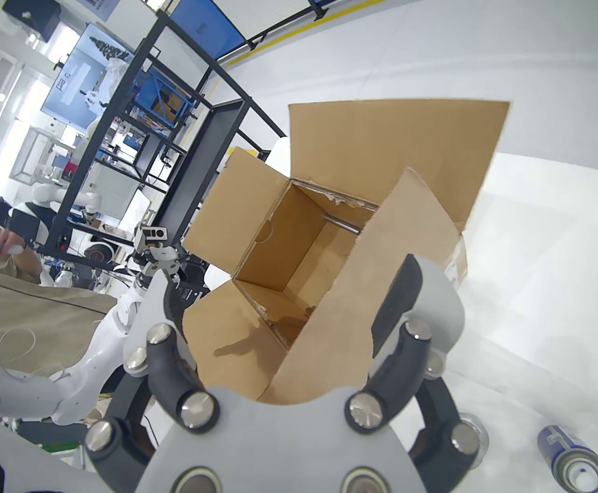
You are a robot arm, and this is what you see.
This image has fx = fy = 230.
In the comparison between pixel [395, 410] and pixel [64, 299], the closer to the camera is pixel [395, 410].
Pixel [475, 28] lies at roughly 110.0cm from the camera.
From the camera's viewpoint, the closer of pixel [276, 79] and pixel [512, 66] is pixel [512, 66].
Looking through the camera, pixel [484, 486] is about 25.8cm away.
Relative to the camera, pixel [211, 107] sits at a depth of 105.9cm.
